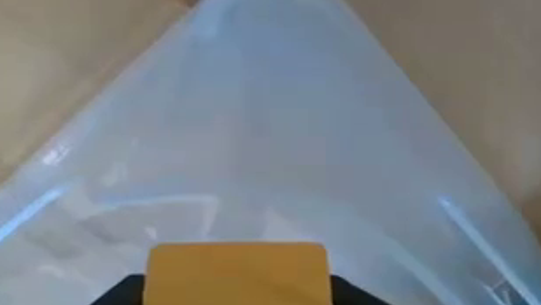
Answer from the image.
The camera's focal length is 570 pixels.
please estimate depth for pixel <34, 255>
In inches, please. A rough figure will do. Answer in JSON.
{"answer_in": 8}
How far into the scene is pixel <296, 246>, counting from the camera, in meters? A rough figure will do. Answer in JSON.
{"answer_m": 0.09}
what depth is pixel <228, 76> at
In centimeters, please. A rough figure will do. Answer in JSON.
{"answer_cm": 14}
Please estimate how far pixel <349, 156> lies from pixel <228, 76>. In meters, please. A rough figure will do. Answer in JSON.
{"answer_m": 0.04}
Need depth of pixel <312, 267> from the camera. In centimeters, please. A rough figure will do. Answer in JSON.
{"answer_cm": 9}
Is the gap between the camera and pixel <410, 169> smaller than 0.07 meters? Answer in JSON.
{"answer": false}
